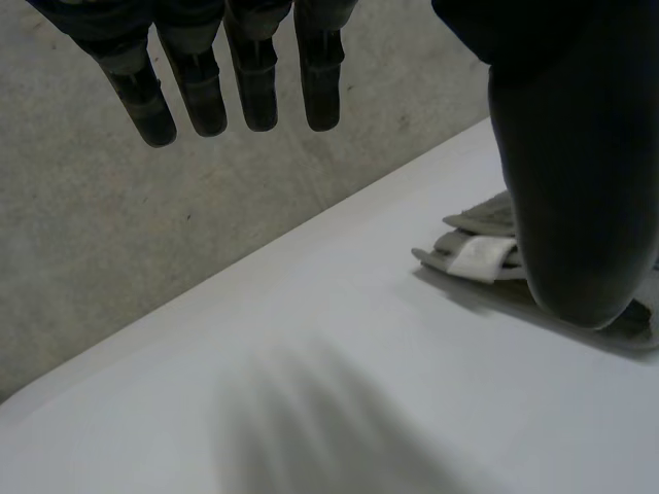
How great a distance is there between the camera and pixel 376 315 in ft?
1.054

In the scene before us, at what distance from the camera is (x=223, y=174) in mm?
636

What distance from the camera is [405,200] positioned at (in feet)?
1.867

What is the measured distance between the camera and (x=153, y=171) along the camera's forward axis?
23.40 inches

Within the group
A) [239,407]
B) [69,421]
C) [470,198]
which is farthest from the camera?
[470,198]

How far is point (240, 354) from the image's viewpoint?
35.6 centimetres

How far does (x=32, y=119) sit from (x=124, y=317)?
0.296 meters

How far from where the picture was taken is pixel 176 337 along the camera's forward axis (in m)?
0.453

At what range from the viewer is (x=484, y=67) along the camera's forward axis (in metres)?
0.813

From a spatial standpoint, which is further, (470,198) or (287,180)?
(287,180)

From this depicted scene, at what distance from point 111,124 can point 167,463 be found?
484 mm

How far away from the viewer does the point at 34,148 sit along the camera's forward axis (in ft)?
1.745

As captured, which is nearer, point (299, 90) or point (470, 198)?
point (470, 198)

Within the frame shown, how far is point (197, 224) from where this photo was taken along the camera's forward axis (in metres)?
0.631

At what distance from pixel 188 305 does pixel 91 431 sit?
0.769 feet

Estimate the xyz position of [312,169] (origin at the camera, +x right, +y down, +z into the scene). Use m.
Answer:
(-0.031, -0.139, 0.694)

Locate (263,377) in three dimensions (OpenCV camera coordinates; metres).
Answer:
(-0.051, 0.096, 0.307)

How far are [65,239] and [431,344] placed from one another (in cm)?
53.6

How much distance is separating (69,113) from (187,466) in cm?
50.9

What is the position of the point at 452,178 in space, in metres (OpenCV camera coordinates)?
(0.171, -0.101, 0.564)

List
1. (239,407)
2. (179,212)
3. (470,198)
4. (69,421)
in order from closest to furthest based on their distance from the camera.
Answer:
(239,407) → (69,421) → (470,198) → (179,212)

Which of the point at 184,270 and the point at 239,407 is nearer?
the point at 239,407

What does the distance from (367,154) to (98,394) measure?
0.549m
